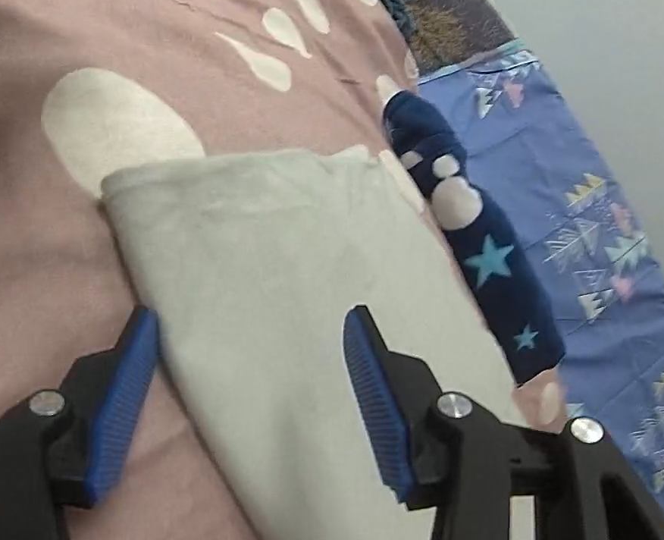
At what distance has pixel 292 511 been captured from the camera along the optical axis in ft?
0.39

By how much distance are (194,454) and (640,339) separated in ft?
4.21

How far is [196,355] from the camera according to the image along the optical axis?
11.9cm

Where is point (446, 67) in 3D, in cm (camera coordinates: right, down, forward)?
(30.6, -49.6, 108.5)

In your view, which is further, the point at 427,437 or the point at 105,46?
the point at 105,46

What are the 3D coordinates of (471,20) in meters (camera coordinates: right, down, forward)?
(0.425, -0.679, 1.146)

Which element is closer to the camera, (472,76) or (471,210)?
(471,210)

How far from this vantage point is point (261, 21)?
1.311ft

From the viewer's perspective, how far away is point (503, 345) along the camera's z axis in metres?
0.47

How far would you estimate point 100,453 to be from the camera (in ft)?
0.22

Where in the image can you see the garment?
(286, 262)

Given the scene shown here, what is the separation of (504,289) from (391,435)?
436 mm

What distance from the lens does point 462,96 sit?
1.09 m

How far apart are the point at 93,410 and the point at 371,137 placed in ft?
1.25

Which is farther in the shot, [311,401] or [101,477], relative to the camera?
[311,401]

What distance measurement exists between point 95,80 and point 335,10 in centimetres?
59.0

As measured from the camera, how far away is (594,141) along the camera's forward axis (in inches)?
46.23

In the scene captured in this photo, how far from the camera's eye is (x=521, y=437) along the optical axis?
82 millimetres
